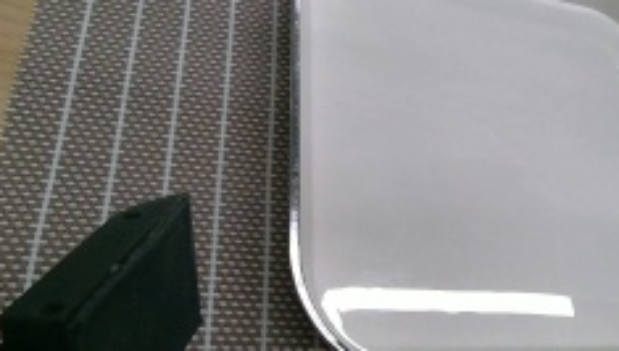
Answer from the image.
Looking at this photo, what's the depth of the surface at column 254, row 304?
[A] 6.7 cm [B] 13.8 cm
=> [B] 13.8 cm
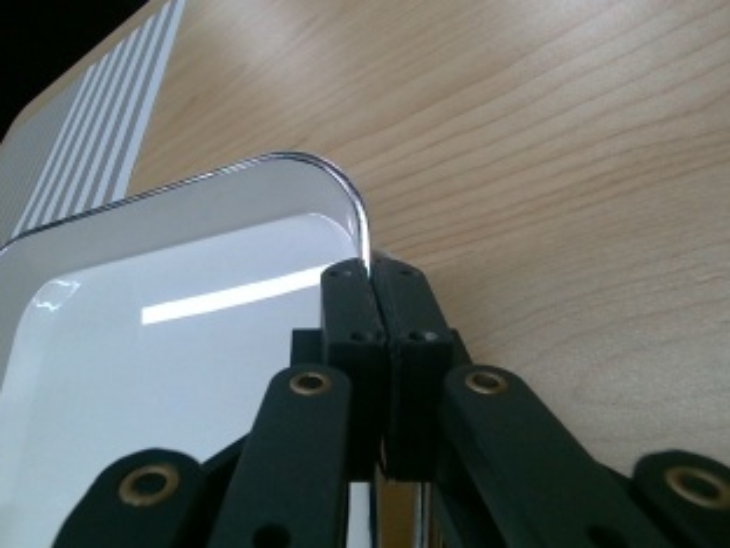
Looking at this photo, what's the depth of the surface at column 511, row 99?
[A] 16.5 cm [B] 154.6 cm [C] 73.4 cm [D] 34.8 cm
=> [A] 16.5 cm
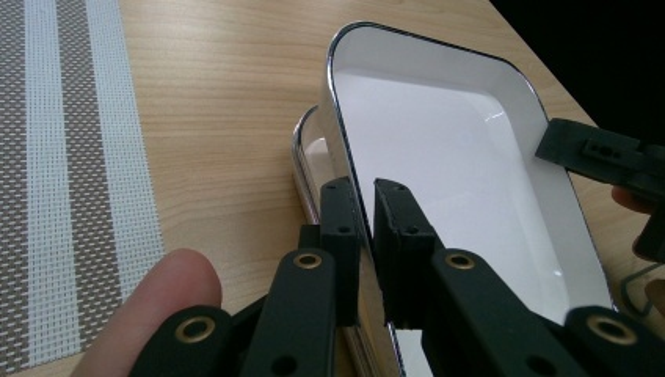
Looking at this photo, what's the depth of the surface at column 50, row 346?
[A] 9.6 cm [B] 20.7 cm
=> [A] 9.6 cm
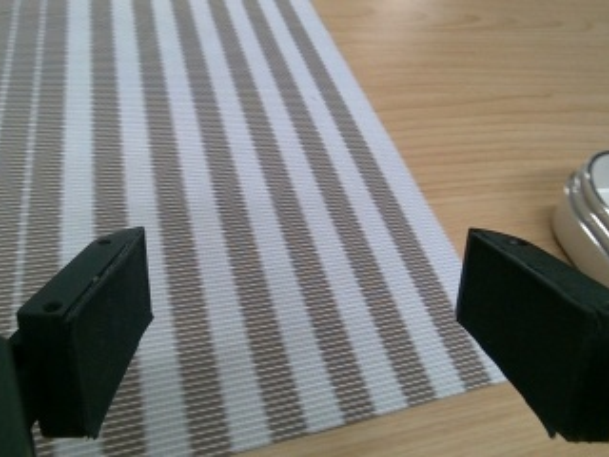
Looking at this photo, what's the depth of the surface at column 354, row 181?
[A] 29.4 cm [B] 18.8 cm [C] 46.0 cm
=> [B] 18.8 cm
